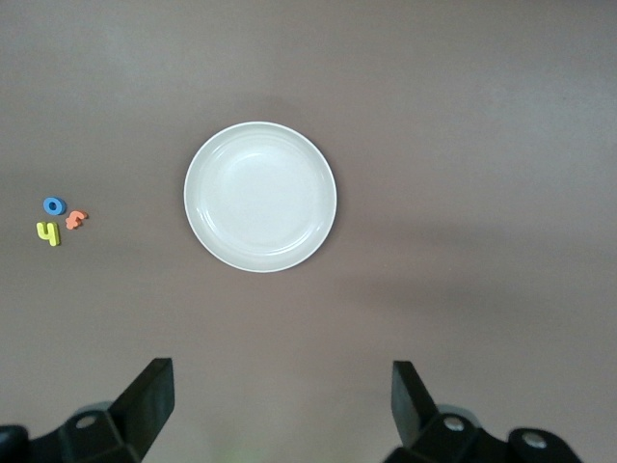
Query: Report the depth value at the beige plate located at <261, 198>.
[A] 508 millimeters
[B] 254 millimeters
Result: A
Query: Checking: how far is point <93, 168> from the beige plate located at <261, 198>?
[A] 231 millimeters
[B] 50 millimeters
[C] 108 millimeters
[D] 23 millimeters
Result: A
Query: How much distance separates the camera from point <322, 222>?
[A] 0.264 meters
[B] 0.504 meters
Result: B
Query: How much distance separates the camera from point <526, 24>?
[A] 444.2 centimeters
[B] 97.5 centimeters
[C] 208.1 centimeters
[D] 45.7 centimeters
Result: D
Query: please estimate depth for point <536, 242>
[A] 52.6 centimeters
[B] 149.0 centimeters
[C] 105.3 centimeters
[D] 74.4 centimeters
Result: A
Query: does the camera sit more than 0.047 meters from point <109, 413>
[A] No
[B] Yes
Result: B
